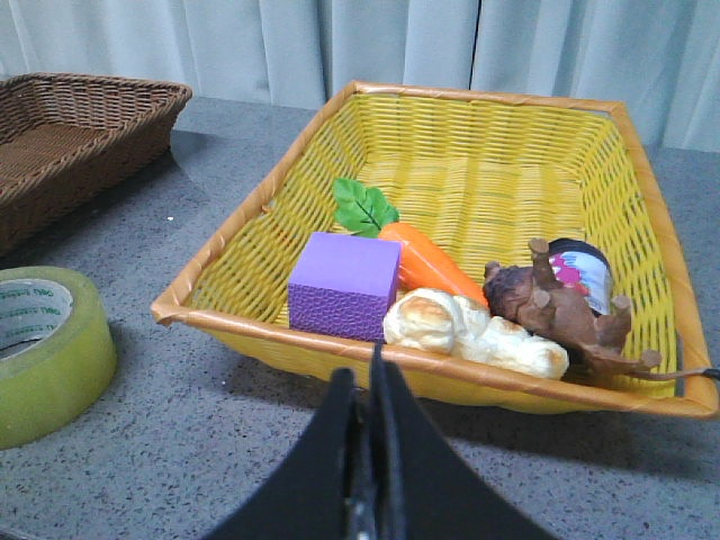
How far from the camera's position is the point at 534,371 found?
285 millimetres

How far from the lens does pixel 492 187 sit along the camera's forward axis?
1.827 feet

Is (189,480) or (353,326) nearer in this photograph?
(189,480)

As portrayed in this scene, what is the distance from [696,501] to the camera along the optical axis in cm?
28.6

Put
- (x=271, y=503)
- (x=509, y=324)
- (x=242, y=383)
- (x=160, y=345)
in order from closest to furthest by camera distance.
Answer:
(x=271, y=503) < (x=509, y=324) < (x=242, y=383) < (x=160, y=345)

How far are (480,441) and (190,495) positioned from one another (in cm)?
15.8

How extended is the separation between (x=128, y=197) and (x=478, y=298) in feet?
1.219

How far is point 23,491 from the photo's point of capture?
28.6 cm

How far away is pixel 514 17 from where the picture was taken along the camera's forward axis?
0.659 metres

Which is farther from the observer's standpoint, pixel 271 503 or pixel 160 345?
pixel 160 345

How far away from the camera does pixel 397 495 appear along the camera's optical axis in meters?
0.070

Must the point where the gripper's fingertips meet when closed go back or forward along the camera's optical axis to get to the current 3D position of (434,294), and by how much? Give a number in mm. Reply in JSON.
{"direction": "forward", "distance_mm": 187}

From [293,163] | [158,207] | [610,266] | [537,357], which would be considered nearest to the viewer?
[537,357]

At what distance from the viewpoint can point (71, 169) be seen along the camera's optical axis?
0.474 meters

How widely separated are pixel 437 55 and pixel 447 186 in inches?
9.01

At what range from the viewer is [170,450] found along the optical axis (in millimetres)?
307

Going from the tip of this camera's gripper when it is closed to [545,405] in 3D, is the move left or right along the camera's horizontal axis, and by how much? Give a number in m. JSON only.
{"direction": "right", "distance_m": 0.094}

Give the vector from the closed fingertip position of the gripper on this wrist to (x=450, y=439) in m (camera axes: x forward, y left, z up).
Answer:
(0.198, -0.050, -0.071)

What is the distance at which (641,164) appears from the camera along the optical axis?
45.4 centimetres

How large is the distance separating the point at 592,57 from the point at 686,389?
0.509m

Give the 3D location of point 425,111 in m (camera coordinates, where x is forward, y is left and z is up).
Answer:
(0.586, -0.073, 0.153)

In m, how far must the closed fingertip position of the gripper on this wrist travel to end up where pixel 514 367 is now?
0.194

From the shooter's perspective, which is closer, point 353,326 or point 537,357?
point 537,357

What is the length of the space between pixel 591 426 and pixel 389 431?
0.920ft

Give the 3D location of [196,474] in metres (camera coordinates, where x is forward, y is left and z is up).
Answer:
(0.295, 0.085, -0.115)

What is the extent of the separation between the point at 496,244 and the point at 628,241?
10.5cm

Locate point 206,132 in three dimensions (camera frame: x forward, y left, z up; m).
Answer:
(0.706, 0.191, 0.158)
